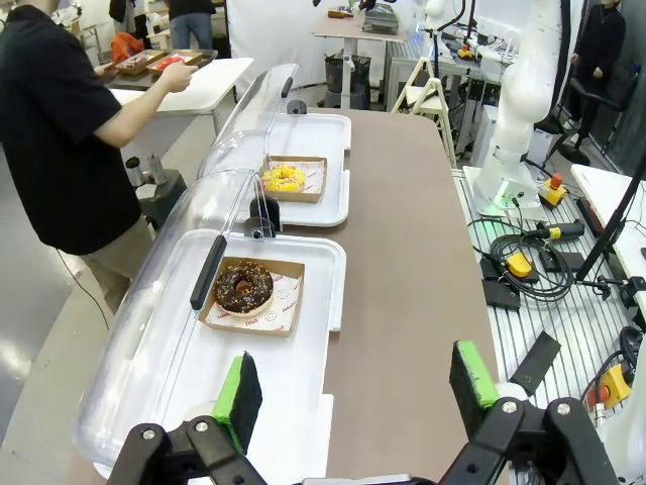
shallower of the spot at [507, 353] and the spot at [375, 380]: the spot at [375, 380]
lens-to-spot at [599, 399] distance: 596 mm
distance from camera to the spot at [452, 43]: 2265 mm
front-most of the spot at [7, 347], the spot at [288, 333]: the spot at [288, 333]
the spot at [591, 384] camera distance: 611 mm
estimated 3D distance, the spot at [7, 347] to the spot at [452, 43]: 3355 mm
